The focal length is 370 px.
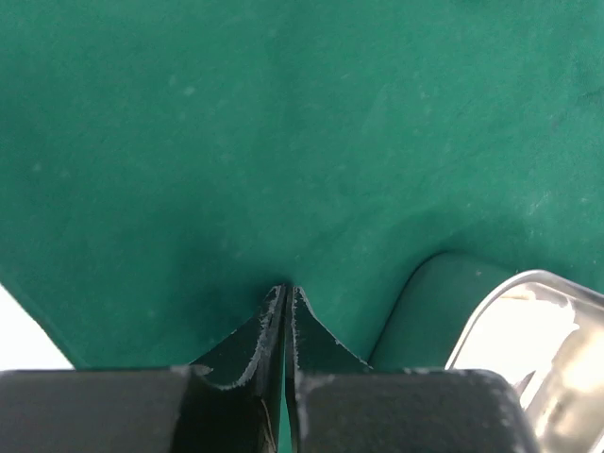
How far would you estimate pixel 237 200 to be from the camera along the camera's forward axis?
0.129 metres

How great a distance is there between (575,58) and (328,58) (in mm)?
123

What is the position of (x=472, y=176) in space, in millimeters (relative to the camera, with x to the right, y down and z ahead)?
(74, -24, 165)

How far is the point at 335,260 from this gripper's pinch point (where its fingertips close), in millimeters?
23

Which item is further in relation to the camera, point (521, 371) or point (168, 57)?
point (521, 371)

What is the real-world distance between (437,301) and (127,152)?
4.99 inches

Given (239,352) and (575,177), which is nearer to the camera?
(239,352)

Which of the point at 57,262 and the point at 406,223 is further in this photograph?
the point at 406,223

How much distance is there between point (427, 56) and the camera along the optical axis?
0.138 metres

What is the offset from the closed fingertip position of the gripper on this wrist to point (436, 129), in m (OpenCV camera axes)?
(0.061, -0.065, 0.002)

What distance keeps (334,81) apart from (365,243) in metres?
0.065

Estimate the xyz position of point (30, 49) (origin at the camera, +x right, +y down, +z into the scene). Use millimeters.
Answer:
(-72, -47, 95)

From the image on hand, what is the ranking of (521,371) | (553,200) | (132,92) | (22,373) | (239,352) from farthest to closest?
1. (521,371)
2. (553,200)
3. (132,92)
4. (239,352)
5. (22,373)

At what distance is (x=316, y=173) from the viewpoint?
136 mm

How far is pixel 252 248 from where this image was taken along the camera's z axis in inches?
5.38

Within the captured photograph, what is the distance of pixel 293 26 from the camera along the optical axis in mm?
117

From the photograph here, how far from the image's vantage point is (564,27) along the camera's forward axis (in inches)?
6.21

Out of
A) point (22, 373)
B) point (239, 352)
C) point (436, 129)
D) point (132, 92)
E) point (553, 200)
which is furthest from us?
point (553, 200)

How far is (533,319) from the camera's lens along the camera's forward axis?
20.4cm

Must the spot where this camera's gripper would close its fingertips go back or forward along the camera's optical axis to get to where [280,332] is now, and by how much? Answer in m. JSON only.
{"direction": "back", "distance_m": 0.052}

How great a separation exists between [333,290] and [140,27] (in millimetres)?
114

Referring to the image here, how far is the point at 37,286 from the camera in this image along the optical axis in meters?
0.114

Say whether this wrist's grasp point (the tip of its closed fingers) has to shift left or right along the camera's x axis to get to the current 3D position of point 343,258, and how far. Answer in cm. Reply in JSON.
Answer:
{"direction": "right", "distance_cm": 2.3}

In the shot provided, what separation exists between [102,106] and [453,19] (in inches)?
4.96

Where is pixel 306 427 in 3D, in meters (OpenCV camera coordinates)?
(0.000, 0.017, 0.031)

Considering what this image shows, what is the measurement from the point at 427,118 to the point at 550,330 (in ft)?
0.516

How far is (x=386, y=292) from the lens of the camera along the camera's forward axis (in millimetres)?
168
